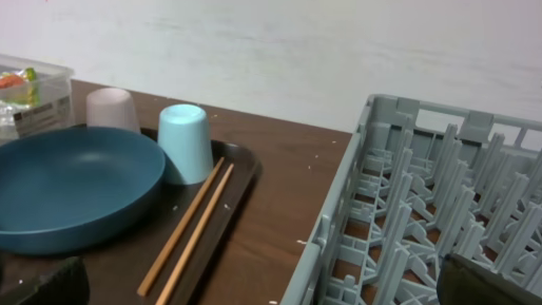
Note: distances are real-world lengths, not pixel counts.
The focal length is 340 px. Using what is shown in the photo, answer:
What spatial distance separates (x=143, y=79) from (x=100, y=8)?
0.155 meters

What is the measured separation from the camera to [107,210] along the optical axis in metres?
0.370

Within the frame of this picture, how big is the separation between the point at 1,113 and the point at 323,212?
0.430 metres

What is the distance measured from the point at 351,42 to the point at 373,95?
0.117 m

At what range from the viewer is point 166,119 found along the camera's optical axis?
40.3cm

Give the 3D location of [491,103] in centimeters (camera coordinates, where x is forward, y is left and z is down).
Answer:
(53.1, -34.0, -7.5)

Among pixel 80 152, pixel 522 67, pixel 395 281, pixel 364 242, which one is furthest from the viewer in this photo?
pixel 522 67

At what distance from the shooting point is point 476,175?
0.490 m

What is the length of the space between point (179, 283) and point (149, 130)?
0.304 metres

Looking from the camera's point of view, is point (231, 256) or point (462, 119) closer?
point (231, 256)

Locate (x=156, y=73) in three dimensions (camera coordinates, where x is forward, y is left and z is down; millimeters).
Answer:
(696, 234, -161)

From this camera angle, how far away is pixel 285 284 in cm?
30.8

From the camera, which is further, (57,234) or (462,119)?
(462,119)

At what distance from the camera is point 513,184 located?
0.355 m

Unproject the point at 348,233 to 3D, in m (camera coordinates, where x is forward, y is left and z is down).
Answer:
(0.368, -0.083, 0.088)

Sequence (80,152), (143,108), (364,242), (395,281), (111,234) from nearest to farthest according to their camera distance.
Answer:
1. (395,281)
2. (111,234)
3. (364,242)
4. (80,152)
5. (143,108)

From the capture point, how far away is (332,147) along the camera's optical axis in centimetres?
56.2

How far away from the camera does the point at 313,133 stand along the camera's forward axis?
1.978 ft

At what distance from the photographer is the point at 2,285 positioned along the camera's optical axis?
277 millimetres

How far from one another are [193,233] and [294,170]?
189mm

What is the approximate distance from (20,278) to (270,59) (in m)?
0.476

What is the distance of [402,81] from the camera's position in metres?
0.558

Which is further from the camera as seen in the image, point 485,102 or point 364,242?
point 485,102
